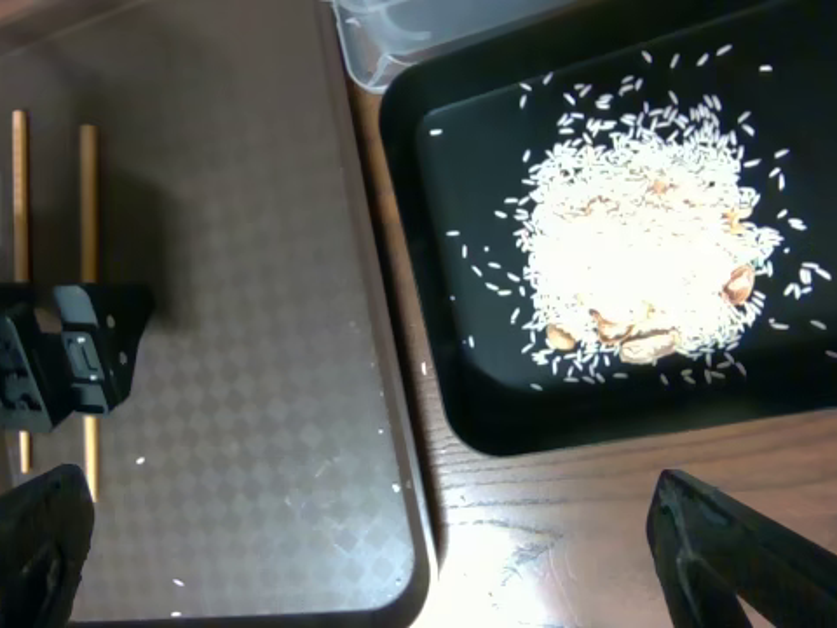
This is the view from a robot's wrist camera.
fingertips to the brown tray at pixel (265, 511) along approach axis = 182 millimetres
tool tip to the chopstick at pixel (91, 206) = 332 millimetres
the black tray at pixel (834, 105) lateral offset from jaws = right: 208 millimetres
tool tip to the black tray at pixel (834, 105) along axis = 194 millimetres
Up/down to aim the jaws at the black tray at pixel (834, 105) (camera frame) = up
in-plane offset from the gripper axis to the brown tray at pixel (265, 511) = left: 58 millimetres, down: 175 millimetres
